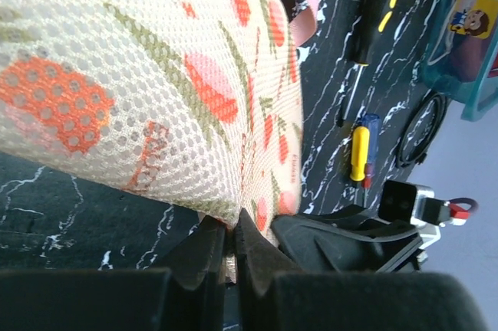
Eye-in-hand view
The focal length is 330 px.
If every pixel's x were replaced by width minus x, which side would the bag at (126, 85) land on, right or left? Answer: right
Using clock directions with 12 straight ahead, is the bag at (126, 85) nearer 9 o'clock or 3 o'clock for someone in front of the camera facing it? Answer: 3 o'clock
